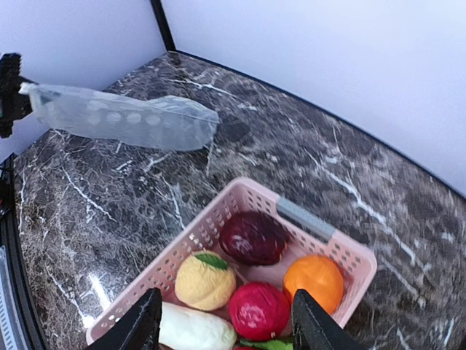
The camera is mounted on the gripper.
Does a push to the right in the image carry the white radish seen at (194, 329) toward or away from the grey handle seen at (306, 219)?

toward

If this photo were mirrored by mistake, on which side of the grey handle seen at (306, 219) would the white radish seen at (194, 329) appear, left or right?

right

